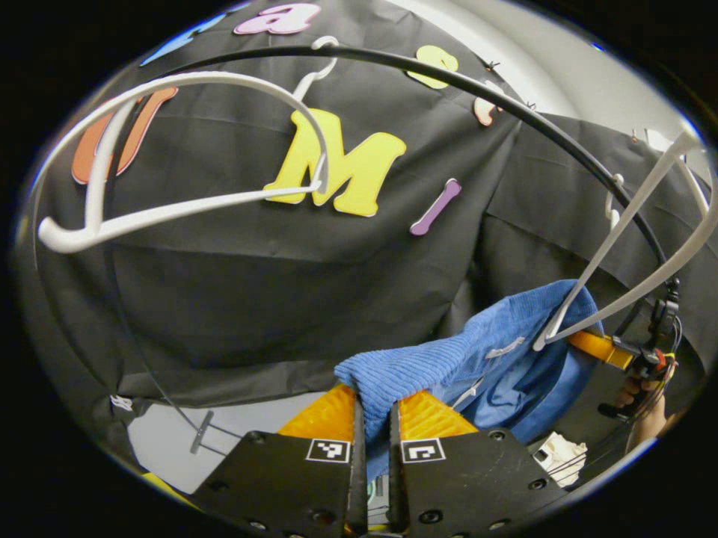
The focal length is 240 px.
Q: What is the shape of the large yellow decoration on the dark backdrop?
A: The letter M
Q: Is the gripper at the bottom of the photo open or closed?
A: Closed on blue fabric
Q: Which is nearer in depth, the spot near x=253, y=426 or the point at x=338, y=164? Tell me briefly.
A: That would be the point at x=338, y=164.
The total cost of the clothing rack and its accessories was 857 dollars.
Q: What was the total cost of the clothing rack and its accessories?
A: The total cost was 857 dollars.
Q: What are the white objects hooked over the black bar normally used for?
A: Hanging clothes
